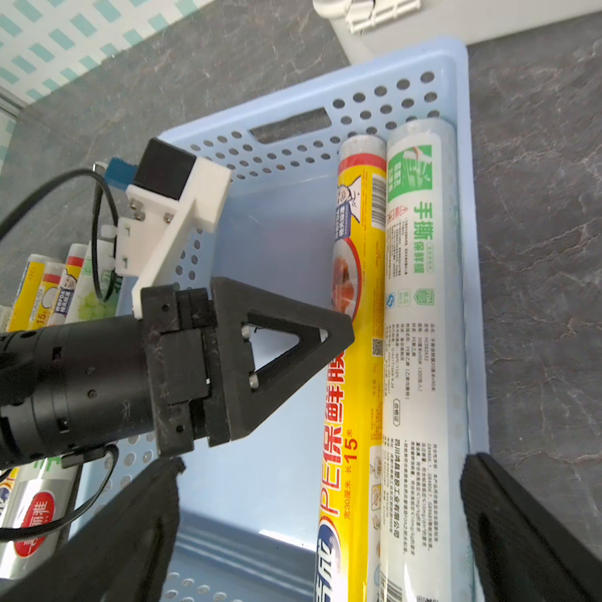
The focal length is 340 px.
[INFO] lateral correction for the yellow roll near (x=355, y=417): right
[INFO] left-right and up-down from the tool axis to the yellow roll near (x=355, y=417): right by 2 cm, then down by 7 cm
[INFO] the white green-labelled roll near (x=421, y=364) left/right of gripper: right
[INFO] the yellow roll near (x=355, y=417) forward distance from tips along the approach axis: 9 cm
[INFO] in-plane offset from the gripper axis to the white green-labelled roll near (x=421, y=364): right by 6 cm, then down by 3 cm
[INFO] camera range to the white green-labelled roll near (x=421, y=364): 19 cm
